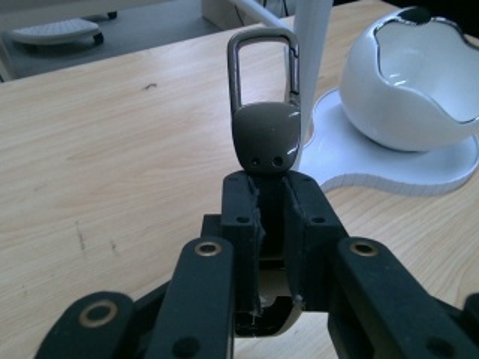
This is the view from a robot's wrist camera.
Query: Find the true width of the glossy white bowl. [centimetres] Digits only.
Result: 12.4
